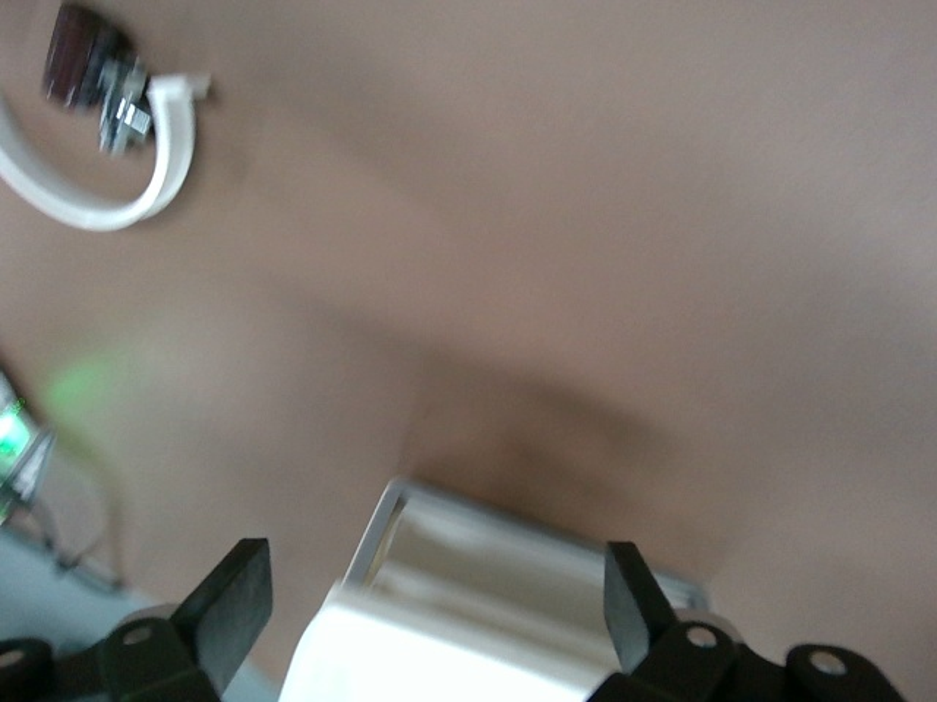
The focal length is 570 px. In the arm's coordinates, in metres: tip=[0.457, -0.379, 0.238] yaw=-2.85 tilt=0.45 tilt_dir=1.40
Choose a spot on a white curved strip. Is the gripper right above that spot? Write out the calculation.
White curved strip: pixel (114, 215)
Where the gripper would land: (532, 282)
Error right in the picture ≈ -0.290 m
Error up in the picture ≈ 0.041 m
Picture right, in the arm's axes = (cos(yaw), sin(yaw)) = (cos(-2.85), sin(-2.85)) = (-0.958, -0.287)
Picture up, in the arm's axes = (-sin(yaw), cos(yaw)) = (0.287, -0.958)
Move = error right · picture right + error up · picture up = -0.290 · (-0.958, -0.287) + 0.041 · (0.287, -0.958) = (0.290, 0.044) m
Goal = tip + move = (0.457, -0.379) + (0.290, 0.044) = (0.747, -0.335) m
Distance to move = √(0.290² + 0.044²) = 0.293 m
Lined up (within 0.02 m)? 0.293 ≥ 0.02, so no
